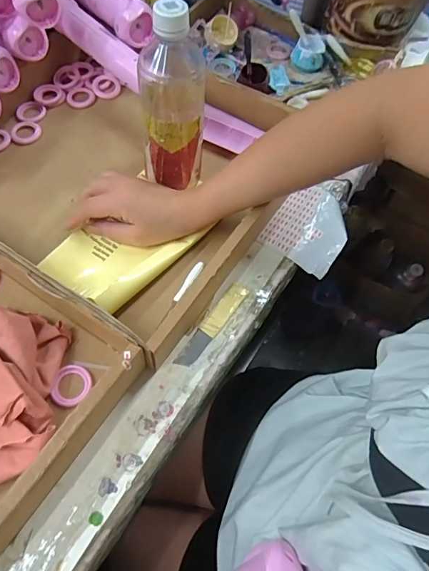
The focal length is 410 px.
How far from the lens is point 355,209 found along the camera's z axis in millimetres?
913

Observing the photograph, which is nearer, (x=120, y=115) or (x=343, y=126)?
(x=343, y=126)

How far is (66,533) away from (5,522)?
0.061 meters

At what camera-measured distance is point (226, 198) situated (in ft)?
1.343

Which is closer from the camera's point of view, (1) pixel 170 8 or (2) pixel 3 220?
(1) pixel 170 8

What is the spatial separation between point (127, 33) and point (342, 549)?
1.812 feet

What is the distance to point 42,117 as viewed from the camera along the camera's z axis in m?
0.532

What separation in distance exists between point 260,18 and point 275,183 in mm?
390

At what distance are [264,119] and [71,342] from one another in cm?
35.9

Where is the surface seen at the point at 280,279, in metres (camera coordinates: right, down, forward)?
(0.071, -0.006, 0.451)

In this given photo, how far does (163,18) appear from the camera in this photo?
0.342 m

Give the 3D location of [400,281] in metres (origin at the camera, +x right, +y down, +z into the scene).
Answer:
(0.441, -0.009, 1.005)

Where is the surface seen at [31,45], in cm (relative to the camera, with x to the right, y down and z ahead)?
(-22.2, -29.1, 49.6)

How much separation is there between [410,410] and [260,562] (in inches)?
6.67

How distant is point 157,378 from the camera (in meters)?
0.387

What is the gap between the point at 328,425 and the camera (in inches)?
15.11

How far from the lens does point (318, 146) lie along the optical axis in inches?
14.29

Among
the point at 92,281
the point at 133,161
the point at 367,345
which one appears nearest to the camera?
the point at 92,281

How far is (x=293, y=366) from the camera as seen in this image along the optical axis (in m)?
1.172

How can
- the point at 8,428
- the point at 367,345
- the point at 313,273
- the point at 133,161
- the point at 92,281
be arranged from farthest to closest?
the point at 367,345, the point at 133,161, the point at 313,273, the point at 92,281, the point at 8,428

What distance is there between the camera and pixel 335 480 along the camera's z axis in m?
0.318

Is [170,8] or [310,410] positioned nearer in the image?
[170,8]

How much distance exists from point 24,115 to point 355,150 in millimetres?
419
